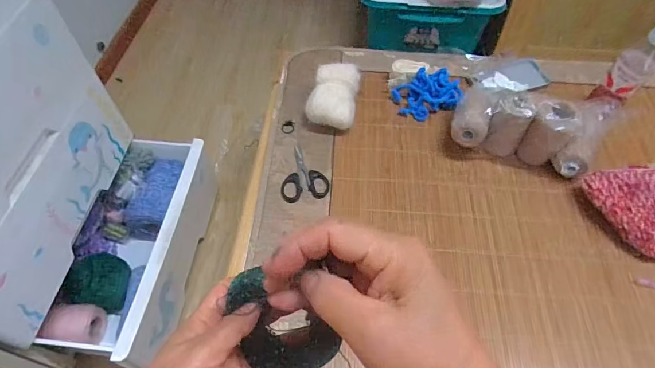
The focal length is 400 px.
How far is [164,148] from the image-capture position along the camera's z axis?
3.716 feet

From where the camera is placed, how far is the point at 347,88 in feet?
2.307

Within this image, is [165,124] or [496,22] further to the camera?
[165,124]

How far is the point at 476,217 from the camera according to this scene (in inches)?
24.36

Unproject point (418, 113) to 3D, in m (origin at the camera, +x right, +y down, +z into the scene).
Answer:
(0.169, -0.131, 0.734)

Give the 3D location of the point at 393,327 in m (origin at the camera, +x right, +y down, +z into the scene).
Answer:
(0.031, 0.068, 0.188)

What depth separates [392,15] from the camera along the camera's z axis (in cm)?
138.4

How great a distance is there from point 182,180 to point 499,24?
45.20 inches

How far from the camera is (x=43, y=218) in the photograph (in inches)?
31.27

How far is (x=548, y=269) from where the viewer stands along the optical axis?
57.0 cm

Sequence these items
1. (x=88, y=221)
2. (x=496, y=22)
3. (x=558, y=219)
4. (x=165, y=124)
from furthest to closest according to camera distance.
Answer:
(x=165, y=124) > (x=496, y=22) > (x=88, y=221) > (x=558, y=219)

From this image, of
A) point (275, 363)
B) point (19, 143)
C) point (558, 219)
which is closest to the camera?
point (275, 363)

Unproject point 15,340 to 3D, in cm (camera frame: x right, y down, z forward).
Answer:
(-58.0, 29.0, 74.0)

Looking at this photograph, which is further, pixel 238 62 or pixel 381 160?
pixel 238 62

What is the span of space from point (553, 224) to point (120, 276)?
37.35 inches

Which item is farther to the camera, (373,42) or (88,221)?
(373,42)

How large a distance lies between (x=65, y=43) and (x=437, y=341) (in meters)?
0.962

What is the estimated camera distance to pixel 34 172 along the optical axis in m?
0.767

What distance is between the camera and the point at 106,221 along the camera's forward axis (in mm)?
1073

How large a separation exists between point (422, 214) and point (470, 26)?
99.3 cm

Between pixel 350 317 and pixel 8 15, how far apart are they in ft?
2.730

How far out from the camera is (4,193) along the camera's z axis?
704mm

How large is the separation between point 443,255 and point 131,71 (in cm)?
155.7
